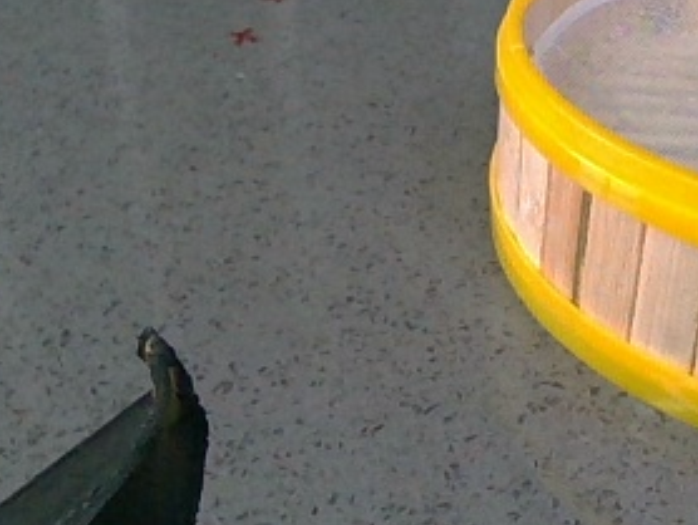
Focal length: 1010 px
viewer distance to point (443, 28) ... 0.452 m.
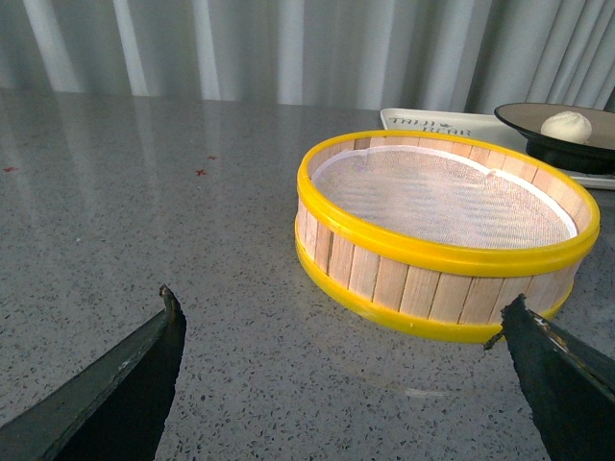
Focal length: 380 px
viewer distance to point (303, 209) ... 0.277 m.
